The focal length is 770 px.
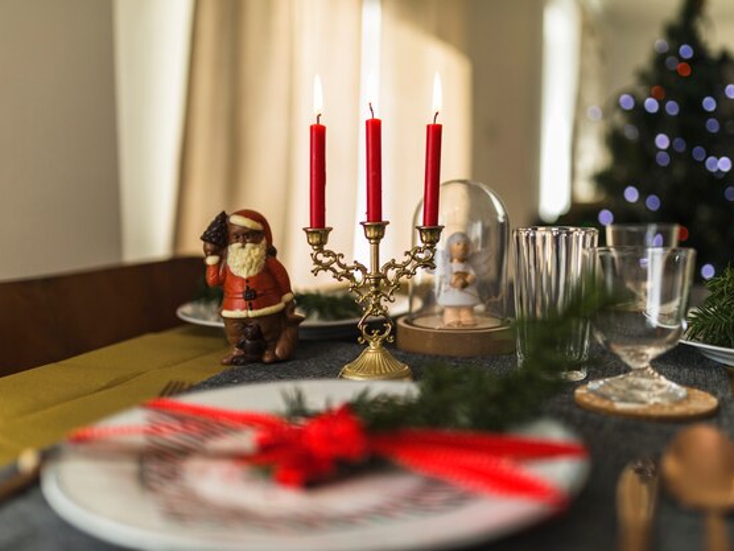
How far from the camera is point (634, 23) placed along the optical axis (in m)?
7.11

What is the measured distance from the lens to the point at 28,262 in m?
1.75

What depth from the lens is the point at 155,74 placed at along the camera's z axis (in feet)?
7.32

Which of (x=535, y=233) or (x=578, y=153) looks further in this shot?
(x=578, y=153)

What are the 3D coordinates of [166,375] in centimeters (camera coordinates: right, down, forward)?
(-23, 12, 91)

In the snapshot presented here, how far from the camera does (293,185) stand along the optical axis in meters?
2.55

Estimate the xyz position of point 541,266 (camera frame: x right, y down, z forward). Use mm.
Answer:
(201, -11, 888)

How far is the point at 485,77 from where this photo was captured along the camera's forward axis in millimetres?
4623

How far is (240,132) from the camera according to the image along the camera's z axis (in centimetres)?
232

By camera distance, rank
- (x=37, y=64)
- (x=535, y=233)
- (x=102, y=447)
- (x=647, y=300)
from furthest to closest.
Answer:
1. (x=37, y=64)
2. (x=535, y=233)
3. (x=647, y=300)
4. (x=102, y=447)

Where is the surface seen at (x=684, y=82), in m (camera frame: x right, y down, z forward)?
(1.49, -0.91, 3.61)

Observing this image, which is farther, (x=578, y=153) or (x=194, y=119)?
(x=578, y=153)

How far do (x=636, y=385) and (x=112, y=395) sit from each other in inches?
21.0

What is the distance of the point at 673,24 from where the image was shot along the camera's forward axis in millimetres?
3705

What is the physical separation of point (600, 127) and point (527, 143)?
88.5 inches

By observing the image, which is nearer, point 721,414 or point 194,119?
point 721,414

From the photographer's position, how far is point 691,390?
2.46 feet

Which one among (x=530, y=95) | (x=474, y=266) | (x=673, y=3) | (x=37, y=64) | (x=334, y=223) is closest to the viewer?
(x=474, y=266)

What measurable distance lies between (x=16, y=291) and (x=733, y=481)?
96cm

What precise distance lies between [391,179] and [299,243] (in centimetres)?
92

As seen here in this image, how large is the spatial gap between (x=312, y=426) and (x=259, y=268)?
0.44 meters

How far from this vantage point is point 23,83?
170 cm

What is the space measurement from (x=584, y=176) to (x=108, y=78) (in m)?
5.30
